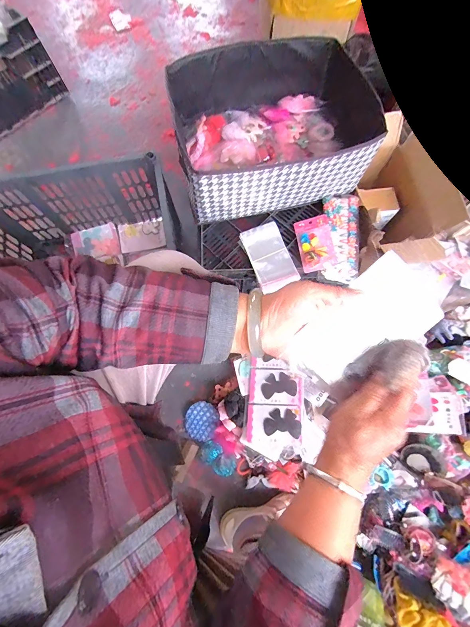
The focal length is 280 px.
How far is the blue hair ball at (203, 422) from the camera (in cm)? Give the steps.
Edges: (201, 401), (201, 443)
Physical size ~ 11.1 cm
Size in the image = 443 - 401 = 42 px
Distance from the camera = focal length * physical size / size in the image = 280 * 11.1 / 42 = 74.0 cm
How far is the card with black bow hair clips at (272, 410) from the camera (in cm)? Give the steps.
Edges: (281, 361), (269, 460)
Physical size ~ 24.2 cm
Size in the image = sqrt((281 - 269)**2 + (460 - 361)**2) = 100 px
Distance from the camera = focal length * physical size / size in the image = 280 * 24.2 / 100 = 67.8 cm
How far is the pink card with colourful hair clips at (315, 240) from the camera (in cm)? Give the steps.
Edges: (309, 218), (321, 270)
Physical size ~ 12.8 cm
Size in the image = sqrt((321 - 309)**2 + (270 - 218)**2) = 53 px
Distance from the camera = focal length * physical size / size in the image = 280 * 12.8 / 53 = 67.6 cm
